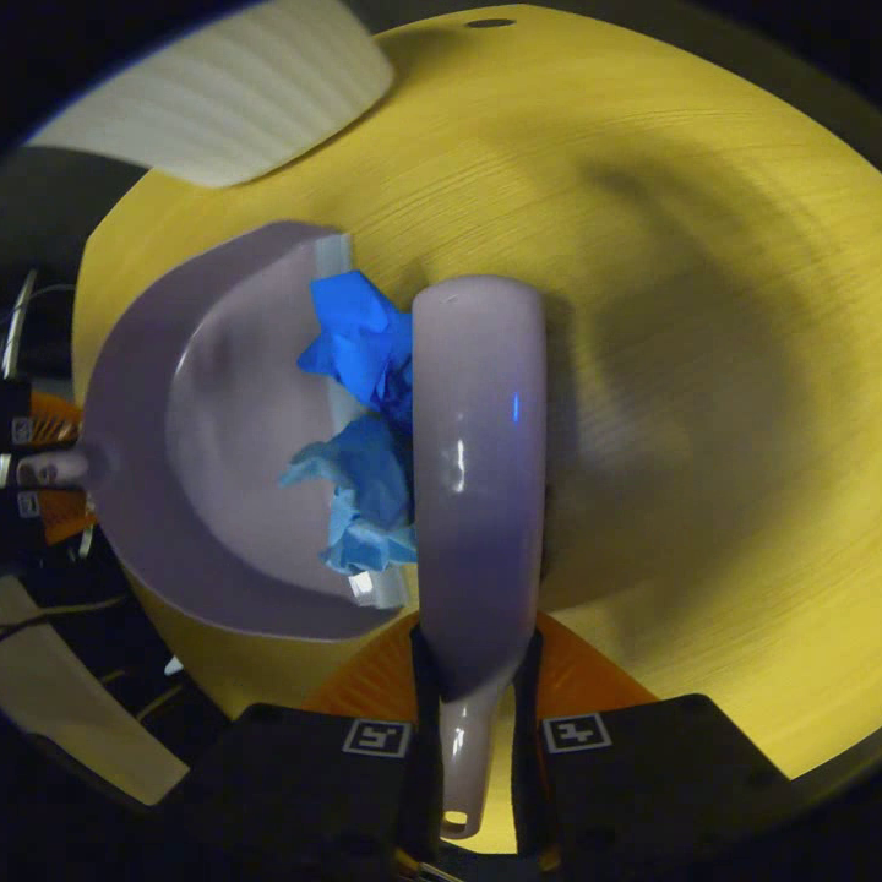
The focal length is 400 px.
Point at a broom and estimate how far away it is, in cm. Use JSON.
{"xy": [475, 466], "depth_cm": 9.8}
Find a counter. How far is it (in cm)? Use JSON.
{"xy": [776, 366], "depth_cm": 11.2}
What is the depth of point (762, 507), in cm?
12.2
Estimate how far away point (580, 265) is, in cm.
13.0
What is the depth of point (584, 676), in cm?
9.1
